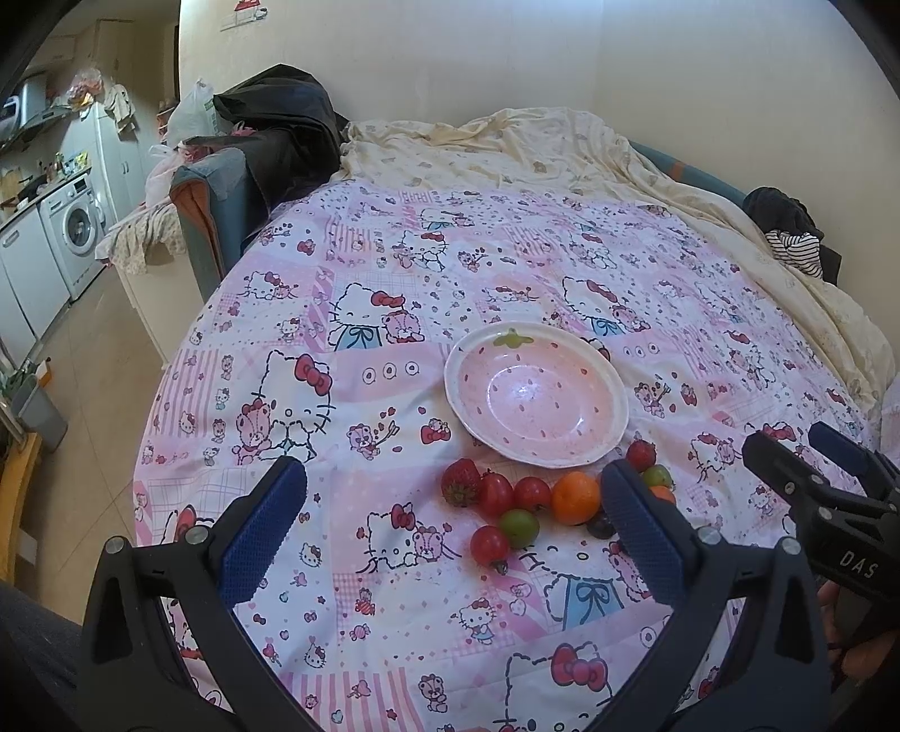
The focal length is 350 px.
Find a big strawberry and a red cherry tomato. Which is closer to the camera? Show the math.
Big strawberry: pixel (460, 481), depth ≈ 25.4 cm
Red cherry tomato: pixel (489, 545), depth ≈ 21.9 cm
Comparison: 21.9 < 25.4
Answer: red cherry tomato
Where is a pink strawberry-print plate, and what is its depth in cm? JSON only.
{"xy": [529, 389], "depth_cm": 37.0}
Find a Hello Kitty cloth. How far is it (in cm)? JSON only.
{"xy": [316, 352], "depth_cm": 34.7}
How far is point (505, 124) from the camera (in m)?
1.20
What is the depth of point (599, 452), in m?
0.29
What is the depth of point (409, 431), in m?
0.30
